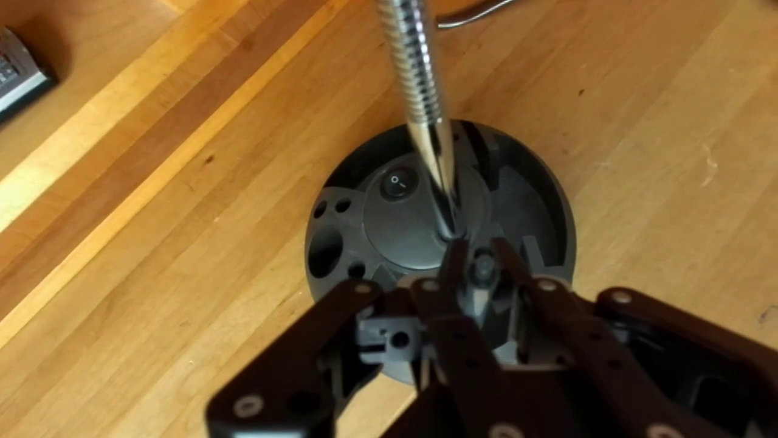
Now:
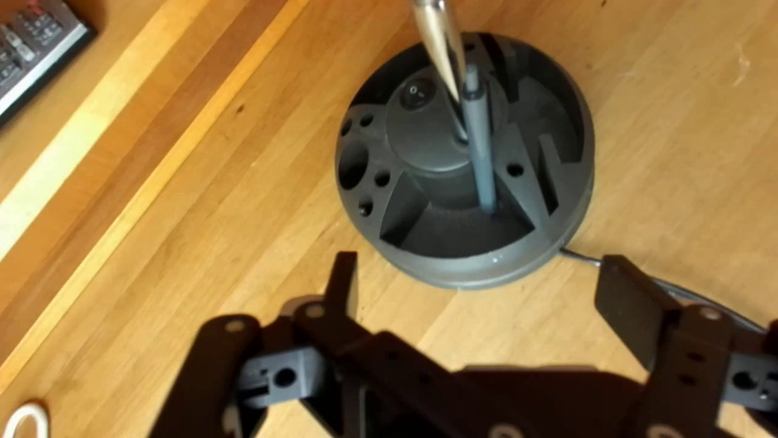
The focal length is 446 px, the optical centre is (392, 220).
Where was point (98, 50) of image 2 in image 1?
[56, 99]
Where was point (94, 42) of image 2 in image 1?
[53, 91]
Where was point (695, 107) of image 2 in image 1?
[666, 203]
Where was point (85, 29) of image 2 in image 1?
[44, 78]
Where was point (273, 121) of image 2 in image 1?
[243, 176]
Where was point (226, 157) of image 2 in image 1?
[188, 209]
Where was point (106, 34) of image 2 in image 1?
[67, 83]
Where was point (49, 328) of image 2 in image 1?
out of view
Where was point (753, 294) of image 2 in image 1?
hidden
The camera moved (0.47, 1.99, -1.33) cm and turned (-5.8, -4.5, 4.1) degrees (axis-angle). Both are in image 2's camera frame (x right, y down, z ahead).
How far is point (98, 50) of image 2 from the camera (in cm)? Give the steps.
In image 1: (56, 99)
Lens distortion: small
With the camera's turn undone = (56, 99) rotated by (5.8, 4.5, -4.1) degrees = (90, 80)
Shift in y = 80 − 50 = 30 px
Pixels from centre = 80 − 220 = -140 px
Depth = (focal length × move down − pixels from centre × move ahead) ÷ shift = (446 × 1.99 − (-140) × (-1.33)) ÷ 30 = (887.54 − 186.2) ÷ 30 = 701.34 ÷ 30 = 23.4 cm
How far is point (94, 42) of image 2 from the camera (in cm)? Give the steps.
In image 1: (53, 91)
Lens distortion: small
With the camera's turn undone = (53, 91) rotated by (5.8, 4.5, -4.1) degrees = (86, 72)
Shift in y = 72 − 42 = 30 px
Pixels from centre = 72 − 220 = -148 px
Depth = (focal length × move down − pixels from centre × move ahead) ÷ shift = (446 × 1.99 − (-148) × (-1.33)) ÷ 30 = (887.54 − 196.84) ÷ 30 = 690.7 ÷ 30 = 23.0 cm
